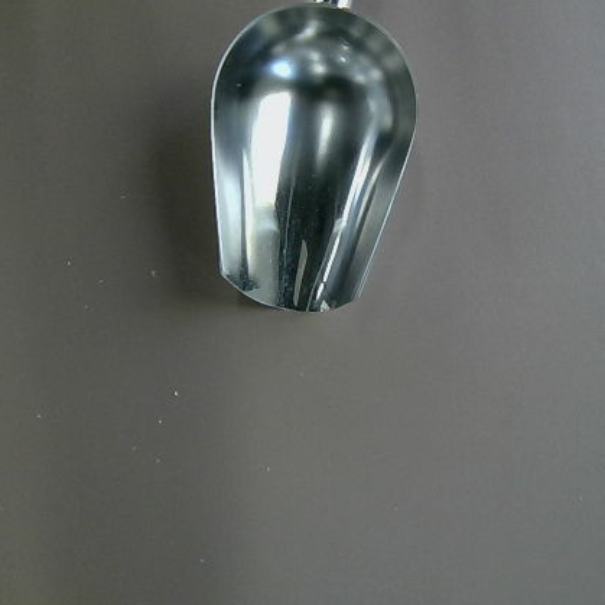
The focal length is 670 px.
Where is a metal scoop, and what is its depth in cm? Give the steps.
Position in the image: (309, 165)
Opposite edges: (314, 0), (314, 311)
Size in the image = 311 − 0 = 311 px
Actual size ≈ 14.8 cm
Distance = focal length × actual size ÷ size in the image = 670 × 14.8 ÷ 311 = 31.9 cm
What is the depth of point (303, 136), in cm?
33.2
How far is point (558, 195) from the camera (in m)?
0.361
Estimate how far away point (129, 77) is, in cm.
35.2
